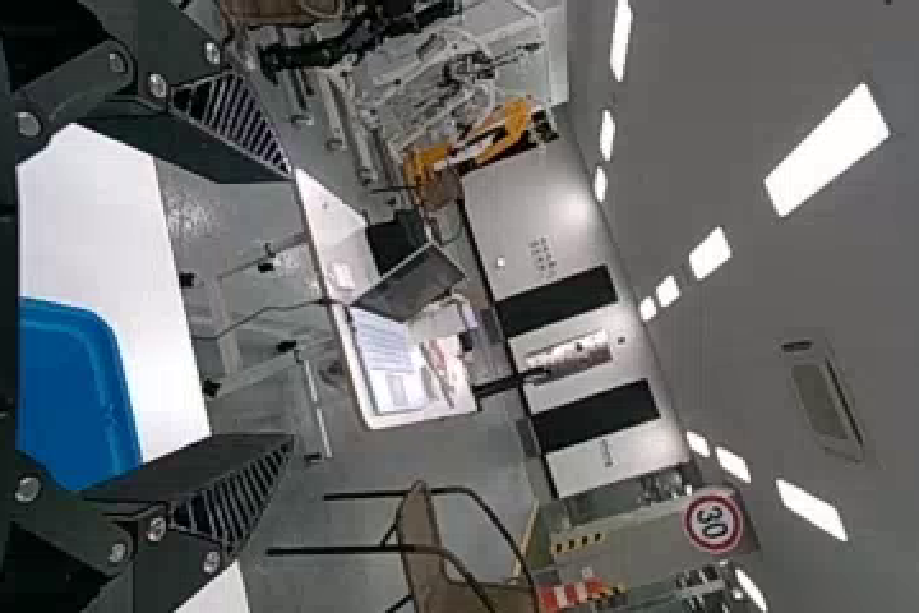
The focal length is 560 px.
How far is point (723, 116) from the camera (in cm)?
398.6
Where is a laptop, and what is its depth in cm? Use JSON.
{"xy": [419, 279], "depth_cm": 131.5}
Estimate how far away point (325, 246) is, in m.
1.213
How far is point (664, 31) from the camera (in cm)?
451.4
